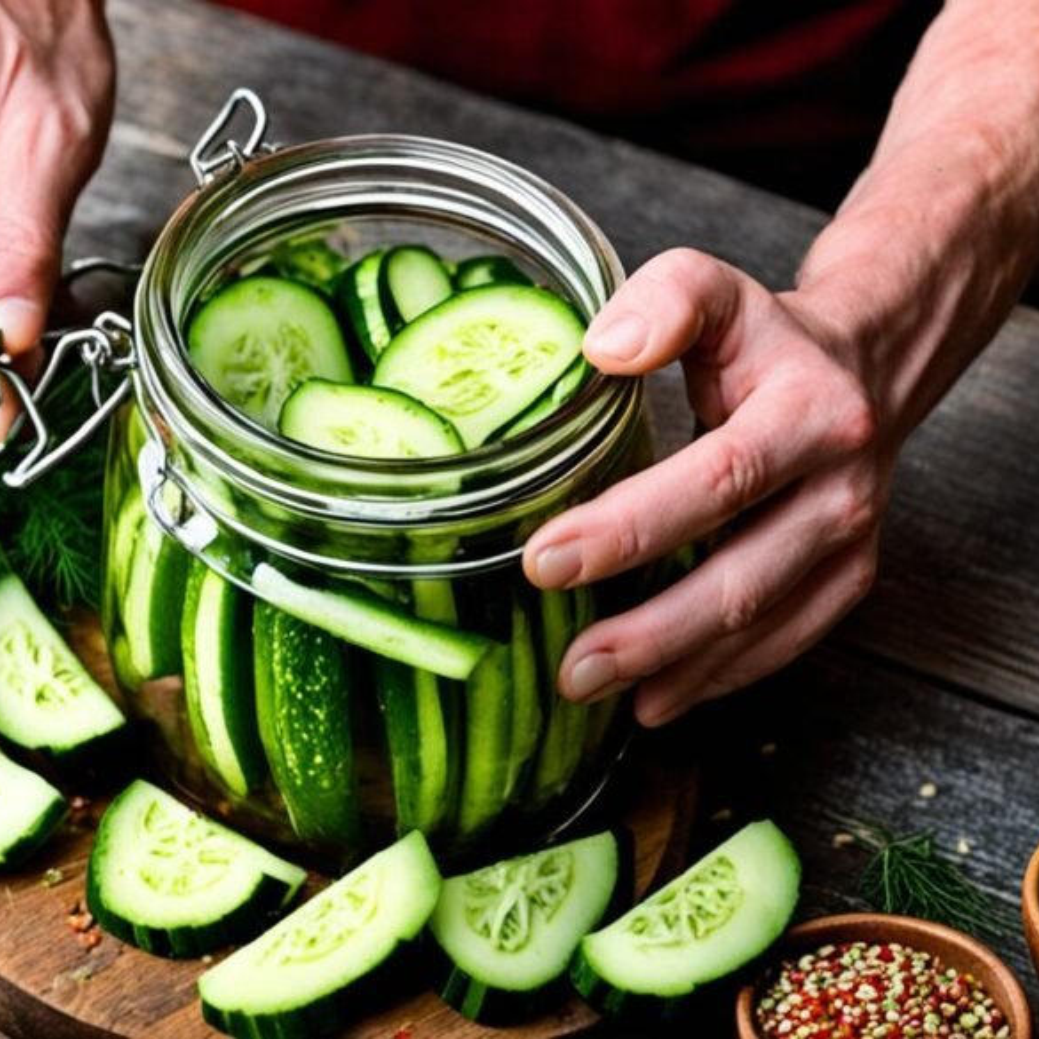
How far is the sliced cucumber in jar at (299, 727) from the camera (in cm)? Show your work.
Edge pixels: (295, 618), (312, 845)
True size ≈ 4.9 cm
Apparent size = √((312 − 295)² + (845 − 618)²) = 228 px
Focal length ≈ 3350 px
Distance = focal length × true size / apparent size = 3350 × 4.9 / 228 = 72.0 cm
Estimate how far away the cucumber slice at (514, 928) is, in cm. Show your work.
Edge pixels: (523, 855), (523, 1020)
True size ≈ 3.7 cm
Apparent size = 1020 − 855 = 165 px
Distance = focal length × true size / apparent size = 3350 × 3.7 / 165 = 75.1 cm
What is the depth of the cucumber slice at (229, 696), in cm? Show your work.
Edge pixels: (209, 569), (233, 798)
True size ≈ 5.0 cm
Apparent size = √((233 − 209)² + (798 − 569)²) = 230 px
Distance = focal length × true size / apparent size = 3350 × 5.0 / 230 = 72.8 cm
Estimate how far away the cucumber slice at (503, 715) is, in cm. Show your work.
Edge pixels: (514, 594), (495, 821)
True size ≈ 4.9 cm
Apparent size = √((514 − 495)² + (821 − 594)²) = 228 px
Distance = focal length × true size / apparent size = 3350 × 4.9 / 228 = 72.0 cm
